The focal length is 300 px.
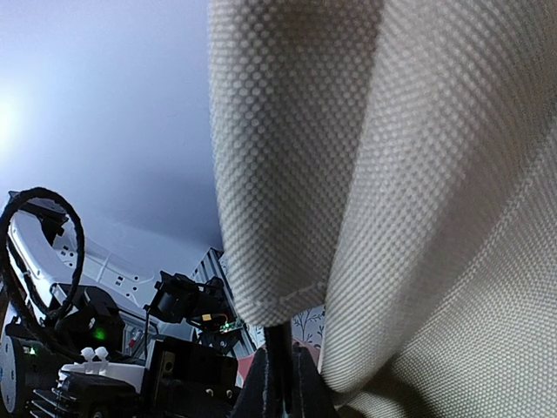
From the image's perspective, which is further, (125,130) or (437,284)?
(125,130)

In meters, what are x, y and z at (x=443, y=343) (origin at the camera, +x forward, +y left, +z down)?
(0.072, -0.048, 0.040)

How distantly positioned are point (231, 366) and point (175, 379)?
47mm

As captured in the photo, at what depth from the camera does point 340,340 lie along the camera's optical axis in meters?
0.071

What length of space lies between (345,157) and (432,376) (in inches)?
2.90

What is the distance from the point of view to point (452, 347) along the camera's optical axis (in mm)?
70

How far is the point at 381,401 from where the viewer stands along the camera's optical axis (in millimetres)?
86

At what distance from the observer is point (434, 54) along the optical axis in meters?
0.043

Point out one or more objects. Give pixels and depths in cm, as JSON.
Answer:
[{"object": "black pole", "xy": [278, 344], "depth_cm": 7.2}, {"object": "tent fabric", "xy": [392, 174], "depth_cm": 5.4}]

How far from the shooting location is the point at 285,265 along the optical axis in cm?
6.4

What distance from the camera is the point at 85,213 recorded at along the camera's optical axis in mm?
634

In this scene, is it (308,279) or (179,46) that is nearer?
(308,279)

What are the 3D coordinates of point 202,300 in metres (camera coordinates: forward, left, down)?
(0.512, 0.142, 0.169)

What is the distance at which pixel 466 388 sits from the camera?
67 mm

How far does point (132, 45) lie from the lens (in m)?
0.518

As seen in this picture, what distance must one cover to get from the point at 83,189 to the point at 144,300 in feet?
1.180

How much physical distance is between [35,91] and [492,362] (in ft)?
2.644
